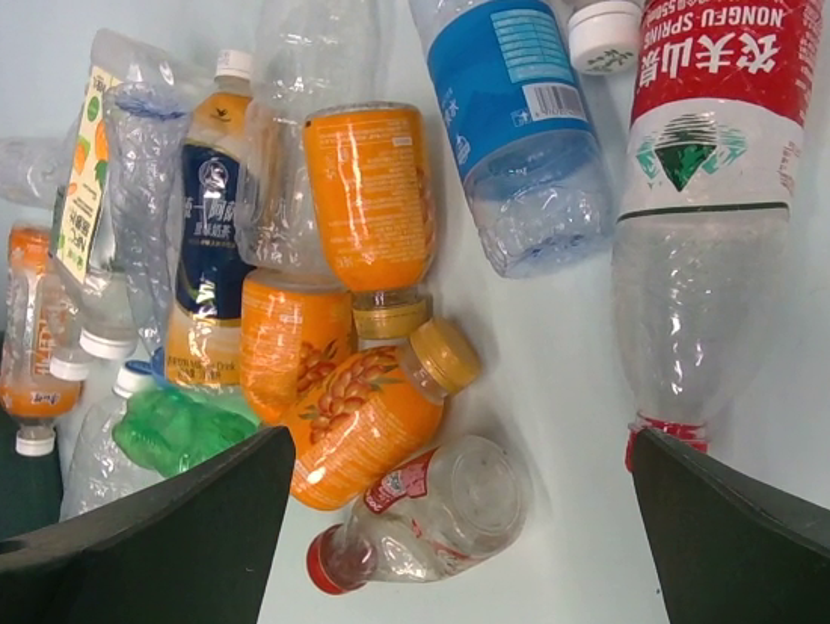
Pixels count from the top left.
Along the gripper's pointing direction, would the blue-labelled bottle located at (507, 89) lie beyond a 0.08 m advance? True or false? True.
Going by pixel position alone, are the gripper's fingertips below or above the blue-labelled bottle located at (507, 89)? The gripper's fingertips appear below the blue-labelled bottle located at (507, 89) in the 2D image.
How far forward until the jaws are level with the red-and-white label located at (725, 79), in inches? Around 5 in to go.
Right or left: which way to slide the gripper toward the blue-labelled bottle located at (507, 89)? From what I can see, right.
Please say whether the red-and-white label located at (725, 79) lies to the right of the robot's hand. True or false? True.
